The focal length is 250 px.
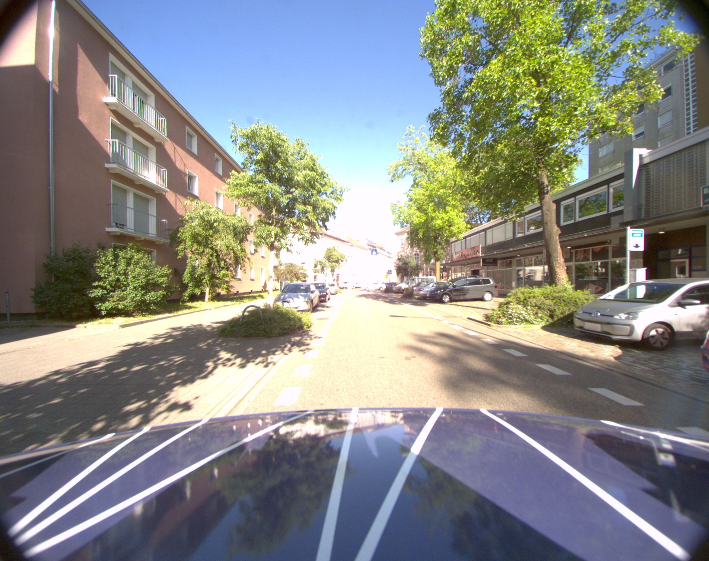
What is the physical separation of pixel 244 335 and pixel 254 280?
71.5ft

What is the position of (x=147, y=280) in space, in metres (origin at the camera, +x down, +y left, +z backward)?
(-0.09, 7.93, -9.46)

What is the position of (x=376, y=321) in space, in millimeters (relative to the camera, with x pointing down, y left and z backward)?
(1523, -844, -9995)

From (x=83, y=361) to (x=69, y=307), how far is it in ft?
14.2

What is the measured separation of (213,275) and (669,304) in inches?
721

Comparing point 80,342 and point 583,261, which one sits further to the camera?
point 583,261

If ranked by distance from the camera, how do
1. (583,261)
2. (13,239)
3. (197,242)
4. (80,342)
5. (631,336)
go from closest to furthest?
1. (631,336)
2. (80,342)
3. (13,239)
4. (197,242)
5. (583,261)

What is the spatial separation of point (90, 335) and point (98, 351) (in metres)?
2.62

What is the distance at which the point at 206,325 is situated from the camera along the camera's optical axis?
30.1 ft

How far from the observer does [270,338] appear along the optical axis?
688 centimetres

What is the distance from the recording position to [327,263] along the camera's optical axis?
33.6 m

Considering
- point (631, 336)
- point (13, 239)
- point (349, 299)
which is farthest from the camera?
point (349, 299)

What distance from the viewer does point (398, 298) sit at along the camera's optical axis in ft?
74.7

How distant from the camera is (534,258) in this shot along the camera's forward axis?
19135mm

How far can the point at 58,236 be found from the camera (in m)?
9.08

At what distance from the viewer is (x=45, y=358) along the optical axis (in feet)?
17.8

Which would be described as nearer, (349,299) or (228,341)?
(228,341)

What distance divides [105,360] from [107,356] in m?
0.35

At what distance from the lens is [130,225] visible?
12.2 m

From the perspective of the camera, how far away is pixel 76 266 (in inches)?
332

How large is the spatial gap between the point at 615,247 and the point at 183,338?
20.0 m

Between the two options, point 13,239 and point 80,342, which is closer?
point 80,342

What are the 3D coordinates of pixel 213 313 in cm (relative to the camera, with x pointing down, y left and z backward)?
(148, 704, -1230)
